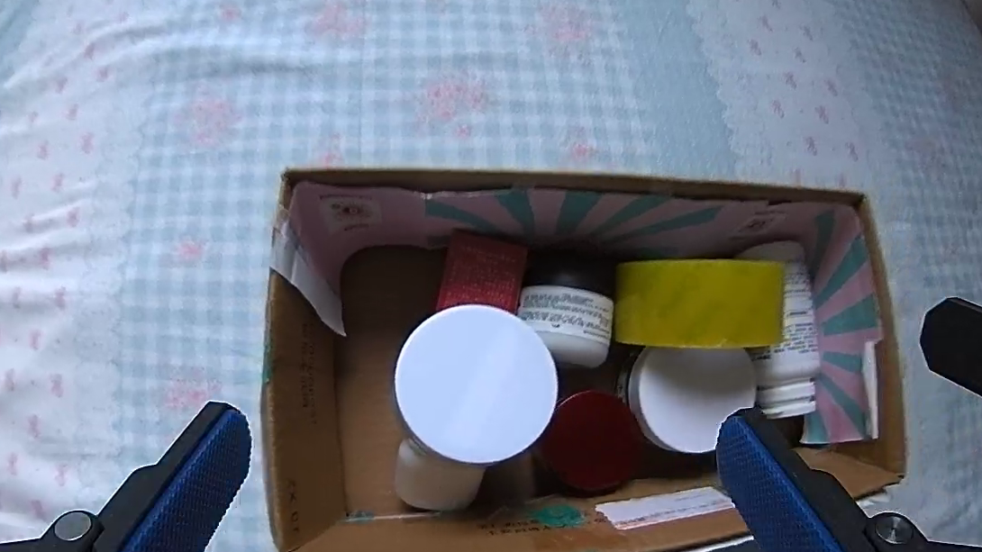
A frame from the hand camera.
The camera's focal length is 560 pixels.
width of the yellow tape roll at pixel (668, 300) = 4.1 centimetres
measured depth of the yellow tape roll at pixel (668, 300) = 25.5 centimetres
